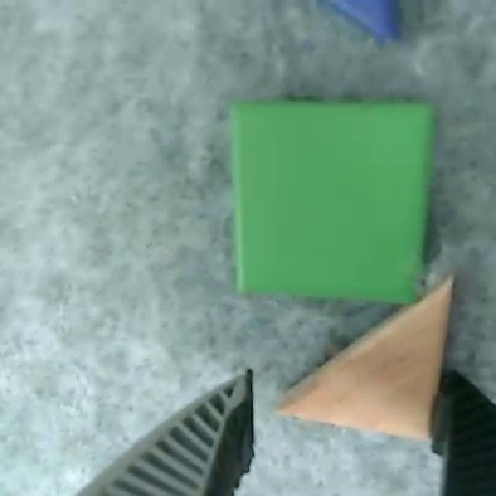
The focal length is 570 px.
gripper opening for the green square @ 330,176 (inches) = 1.3
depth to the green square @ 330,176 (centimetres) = 10.0
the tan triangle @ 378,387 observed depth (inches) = 4.4
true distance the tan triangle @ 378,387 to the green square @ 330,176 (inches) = 1.6
